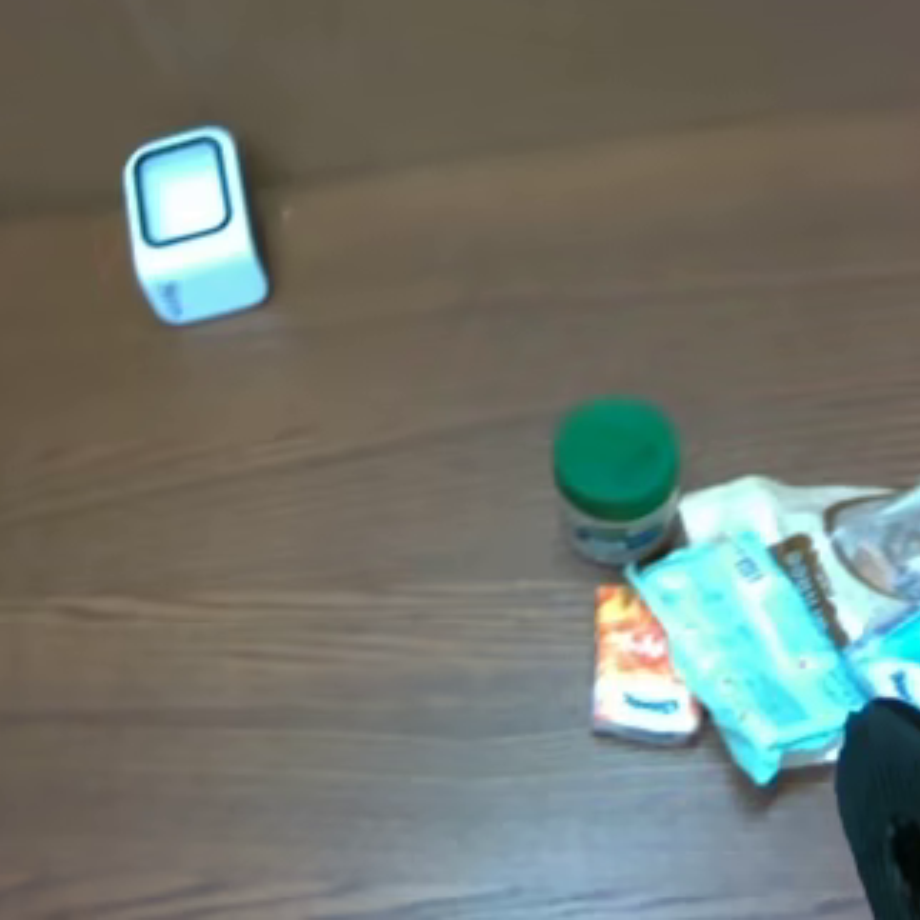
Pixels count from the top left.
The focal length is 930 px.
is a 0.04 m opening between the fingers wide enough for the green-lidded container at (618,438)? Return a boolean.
false
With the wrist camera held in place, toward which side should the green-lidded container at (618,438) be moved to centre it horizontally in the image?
left
